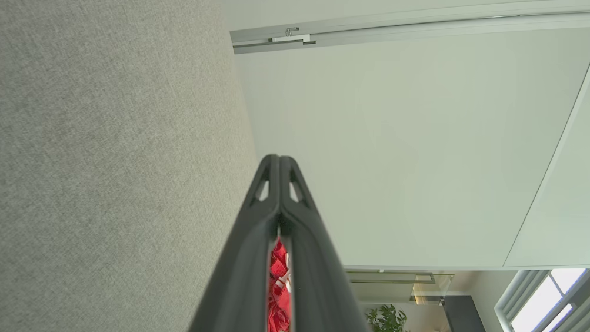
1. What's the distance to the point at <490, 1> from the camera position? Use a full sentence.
The range from the camera to the point at <490, 1> is 67.5 cm.
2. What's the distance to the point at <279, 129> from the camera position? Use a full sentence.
The range from the camera to the point at <279, 129> is 88.3 cm.
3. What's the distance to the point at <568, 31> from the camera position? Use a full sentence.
The range from the camera to the point at <568, 31> is 71.7 cm.
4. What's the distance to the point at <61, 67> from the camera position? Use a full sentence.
The range from the camera to the point at <61, 67> is 13.9 cm.
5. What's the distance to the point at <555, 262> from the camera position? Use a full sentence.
The range from the camera to the point at <555, 262> is 122.2 cm.
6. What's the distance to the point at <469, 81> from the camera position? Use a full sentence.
The range from the camera to the point at <469, 81> is 79.4 cm.
